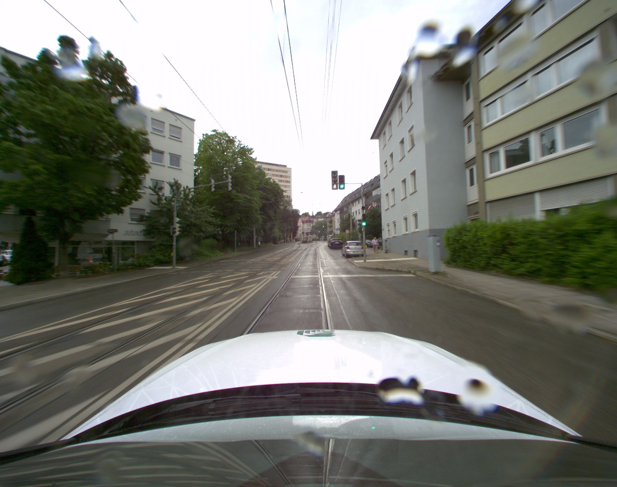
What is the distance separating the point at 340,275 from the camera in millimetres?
10975

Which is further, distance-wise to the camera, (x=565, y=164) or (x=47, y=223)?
(x=47, y=223)

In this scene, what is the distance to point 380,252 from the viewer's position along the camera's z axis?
81.1 feet

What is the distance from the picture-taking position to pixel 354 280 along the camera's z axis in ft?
30.6

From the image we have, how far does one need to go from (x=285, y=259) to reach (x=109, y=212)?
12.6 metres

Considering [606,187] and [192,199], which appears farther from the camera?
[192,199]

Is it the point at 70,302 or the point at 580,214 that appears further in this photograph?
the point at 70,302

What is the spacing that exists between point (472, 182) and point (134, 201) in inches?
834

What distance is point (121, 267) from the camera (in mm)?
16226

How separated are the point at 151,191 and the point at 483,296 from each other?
76.5 feet

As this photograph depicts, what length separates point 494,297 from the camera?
605 centimetres

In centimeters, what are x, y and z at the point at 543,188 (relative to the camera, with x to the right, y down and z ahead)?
(996, -230, 996)

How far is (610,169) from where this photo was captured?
817cm

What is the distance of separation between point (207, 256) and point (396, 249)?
19.6 metres

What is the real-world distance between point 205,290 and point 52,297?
5.17 metres

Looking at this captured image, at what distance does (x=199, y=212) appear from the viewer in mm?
20603

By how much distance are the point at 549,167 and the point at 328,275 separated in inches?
414

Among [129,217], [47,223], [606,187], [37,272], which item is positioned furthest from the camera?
[129,217]

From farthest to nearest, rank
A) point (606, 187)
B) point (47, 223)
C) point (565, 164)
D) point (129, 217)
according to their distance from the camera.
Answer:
point (129, 217), point (47, 223), point (565, 164), point (606, 187)

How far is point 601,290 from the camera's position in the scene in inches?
226

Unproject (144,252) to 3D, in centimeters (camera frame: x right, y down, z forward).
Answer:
(-1489, 90, 2040)

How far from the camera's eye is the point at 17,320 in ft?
18.7

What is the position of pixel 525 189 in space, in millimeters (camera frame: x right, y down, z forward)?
(9805, -2400, 10648)
